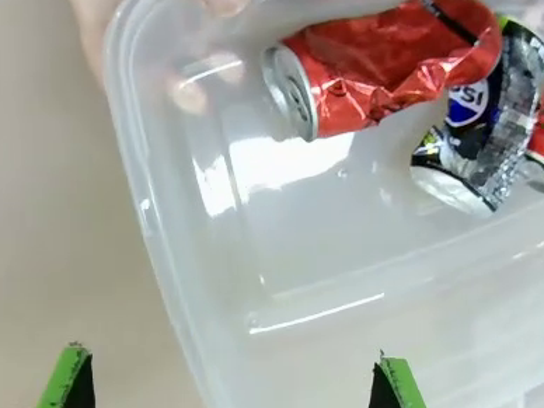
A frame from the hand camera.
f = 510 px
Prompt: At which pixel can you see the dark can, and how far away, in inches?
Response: 478,122, 10.4 in

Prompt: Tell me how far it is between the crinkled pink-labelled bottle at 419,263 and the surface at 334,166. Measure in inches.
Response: No crinkled pink-labelled bottle visible

